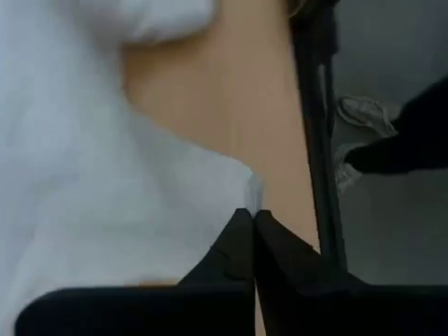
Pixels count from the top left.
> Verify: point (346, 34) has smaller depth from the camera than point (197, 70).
no
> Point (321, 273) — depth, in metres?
0.061
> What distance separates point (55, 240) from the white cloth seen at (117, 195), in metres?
0.049
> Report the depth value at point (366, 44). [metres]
1.195
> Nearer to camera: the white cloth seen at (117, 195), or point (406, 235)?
white cloth seen at (117, 195)
